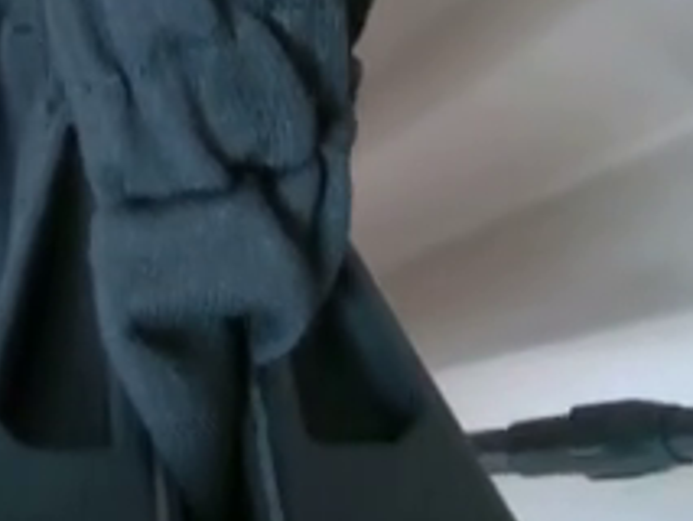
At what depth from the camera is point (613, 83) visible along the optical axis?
763mm

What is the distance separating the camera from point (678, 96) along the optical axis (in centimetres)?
75.9

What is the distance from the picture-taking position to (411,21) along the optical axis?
0.937 m

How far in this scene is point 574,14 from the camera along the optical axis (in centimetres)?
72.1

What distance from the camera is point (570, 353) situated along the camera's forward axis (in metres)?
0.820

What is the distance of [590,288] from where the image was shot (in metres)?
0.813

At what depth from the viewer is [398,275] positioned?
108.4cm

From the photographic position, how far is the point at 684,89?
75.2cm
